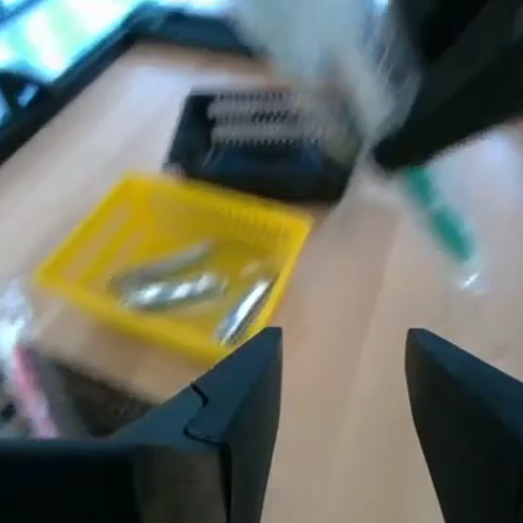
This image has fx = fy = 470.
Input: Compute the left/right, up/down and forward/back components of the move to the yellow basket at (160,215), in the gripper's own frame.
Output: 12.1 centimetres left, 3.4 centimetres down, 26.5 centimetres forward
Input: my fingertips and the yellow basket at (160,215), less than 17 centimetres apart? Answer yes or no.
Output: No
